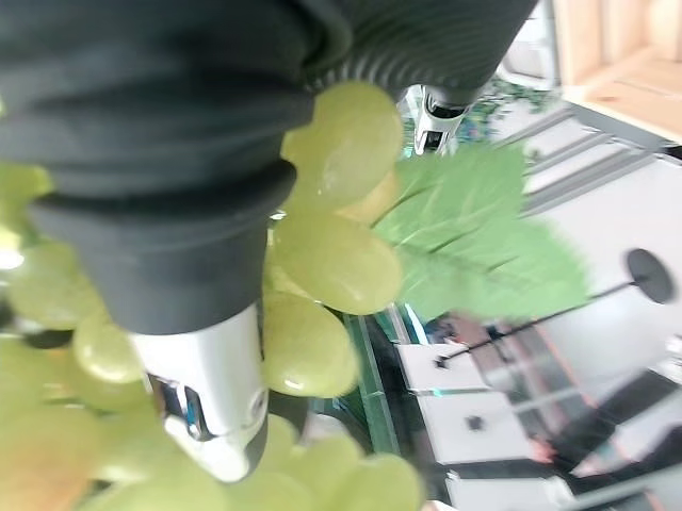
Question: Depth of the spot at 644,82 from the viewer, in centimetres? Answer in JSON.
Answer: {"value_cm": 44}

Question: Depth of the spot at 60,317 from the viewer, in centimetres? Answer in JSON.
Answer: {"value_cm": 8}

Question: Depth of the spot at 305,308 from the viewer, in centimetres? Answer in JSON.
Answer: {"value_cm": 9}

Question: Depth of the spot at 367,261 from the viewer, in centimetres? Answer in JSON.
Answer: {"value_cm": 9}

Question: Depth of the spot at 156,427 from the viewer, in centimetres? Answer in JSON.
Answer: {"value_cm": 8}

